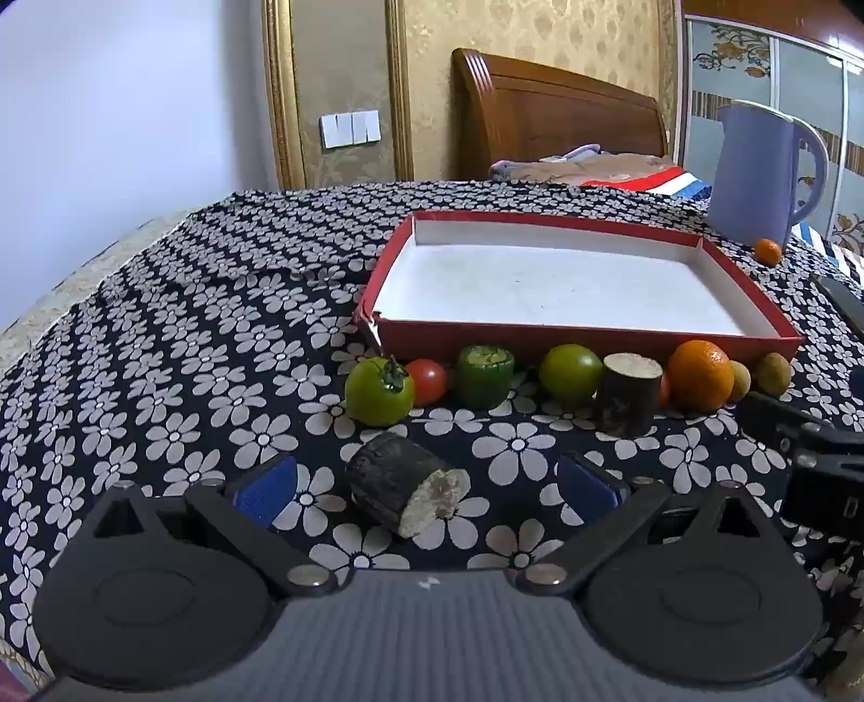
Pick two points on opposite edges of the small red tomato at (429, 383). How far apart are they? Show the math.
Real size ≈ 2.5 cm
Opposite edges: (423, 358), (434, 403)
Size in the image = sqrt((434 - 423)^2 + (403 - 358)^2) = 46 px
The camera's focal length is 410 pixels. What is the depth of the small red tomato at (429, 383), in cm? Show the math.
Depth = focal length * real size / size in the image = 410 * 2.5 / 46 = 22.3 cm
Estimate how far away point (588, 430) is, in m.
0.191
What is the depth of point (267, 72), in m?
0.729
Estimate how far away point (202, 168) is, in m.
0.815
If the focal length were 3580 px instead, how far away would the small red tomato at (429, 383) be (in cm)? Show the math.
Depth = focal length * real size / size in the image = 3580 * 2.5 / 46 = 194.6 cm
